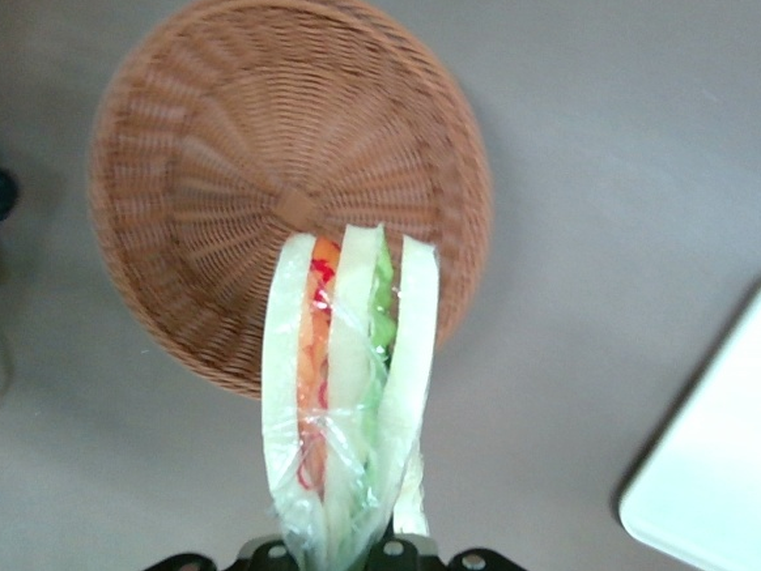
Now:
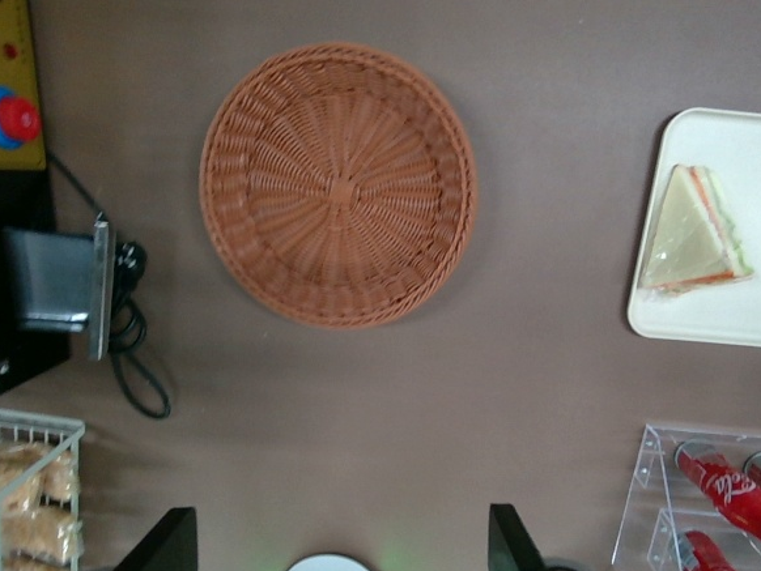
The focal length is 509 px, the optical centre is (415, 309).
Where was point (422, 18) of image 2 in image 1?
[491, 11]
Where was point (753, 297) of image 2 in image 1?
out of view
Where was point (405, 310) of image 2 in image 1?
hidden
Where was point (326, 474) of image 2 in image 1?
[168, 547]
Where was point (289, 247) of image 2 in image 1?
[205, 255]
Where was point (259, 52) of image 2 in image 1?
out of view
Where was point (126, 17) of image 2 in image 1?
out of view
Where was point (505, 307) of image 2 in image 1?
[465, 433]
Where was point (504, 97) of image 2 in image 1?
[563, 160]
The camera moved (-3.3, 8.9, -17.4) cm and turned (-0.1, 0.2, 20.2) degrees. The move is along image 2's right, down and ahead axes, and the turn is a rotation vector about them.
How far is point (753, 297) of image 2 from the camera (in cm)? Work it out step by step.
Match in image 1: out of view, so can't triangulate
Depth ≈ 61.6 cm
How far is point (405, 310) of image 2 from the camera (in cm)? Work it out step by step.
Match in image 1: hidden, so can't triangulate
Depth ≈ 56.1 cm
